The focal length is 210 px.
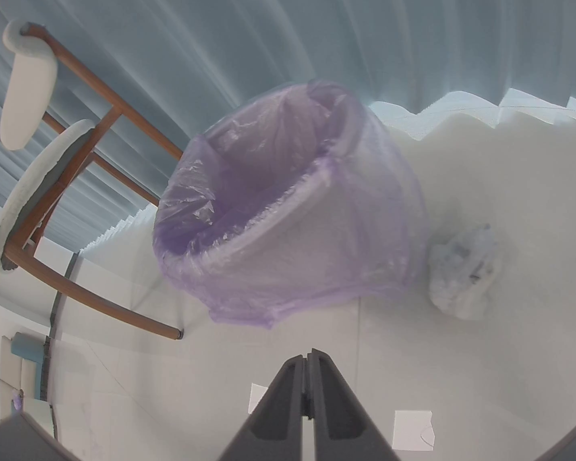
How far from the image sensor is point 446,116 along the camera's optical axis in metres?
0.362

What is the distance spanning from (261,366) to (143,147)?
70.6 cm

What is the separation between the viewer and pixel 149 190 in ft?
2.544

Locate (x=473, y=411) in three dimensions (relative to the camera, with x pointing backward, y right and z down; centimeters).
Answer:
(-12.5, 21.0, 20.4)

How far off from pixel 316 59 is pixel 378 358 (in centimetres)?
54.0

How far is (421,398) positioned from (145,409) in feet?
2.222

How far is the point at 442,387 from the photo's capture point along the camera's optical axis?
0.162m

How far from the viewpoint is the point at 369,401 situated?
0.198 meters

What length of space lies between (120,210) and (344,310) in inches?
53.12

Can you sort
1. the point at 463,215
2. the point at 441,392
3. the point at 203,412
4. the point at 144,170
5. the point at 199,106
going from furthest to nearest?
the point at 144,170 → the point at 199,106 → the point at 203,412 → the point at 463,215 → the point at 441,392

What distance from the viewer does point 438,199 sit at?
289 mm

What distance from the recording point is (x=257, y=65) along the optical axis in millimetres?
419

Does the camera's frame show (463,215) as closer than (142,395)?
Yes

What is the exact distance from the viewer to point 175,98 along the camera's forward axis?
0.477 metres

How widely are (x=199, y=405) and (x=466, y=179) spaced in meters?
0.656

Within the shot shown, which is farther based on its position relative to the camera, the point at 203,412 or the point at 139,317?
the point at 139,317

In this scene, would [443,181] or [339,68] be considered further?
[339,68]

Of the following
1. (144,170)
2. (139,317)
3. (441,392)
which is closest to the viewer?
(441,392)

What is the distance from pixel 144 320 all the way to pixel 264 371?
0.937ft

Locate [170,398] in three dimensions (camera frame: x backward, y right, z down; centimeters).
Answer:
(-36.6, -29.3, 38.5)

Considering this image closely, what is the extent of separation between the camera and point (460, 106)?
1.159ft

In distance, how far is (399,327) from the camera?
230 millimetres

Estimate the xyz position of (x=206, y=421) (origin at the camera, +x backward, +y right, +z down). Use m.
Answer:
(-0.292, -0.169, 0.358)
